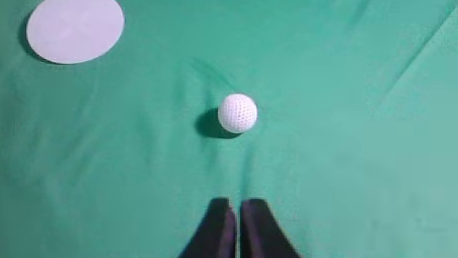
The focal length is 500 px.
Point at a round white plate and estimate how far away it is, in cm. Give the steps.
Position in the image: (76, 25)
Opposite edges: (27, 26), (123, 26)
Size in the image = 123 - 27 = 96 px
True size ~ 12.4 cm
Distance from the camera = focal length * true size / size in the image = 500 * 12.4 / 96 = 64.6 cm
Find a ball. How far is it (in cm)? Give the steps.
Position in the image: (238, 110)
Opposite edges: (237, 93), (237, 133)
Size in the image = 133 - 93 = 40 px
True size ~ 3.9 cm
Distance from the camera = focal length * true size / size in the image = 500 * 3.9 / 40 = 48.8 cm
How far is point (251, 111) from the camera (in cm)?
49.5
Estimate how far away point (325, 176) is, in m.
0.47
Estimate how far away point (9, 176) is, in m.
0.51
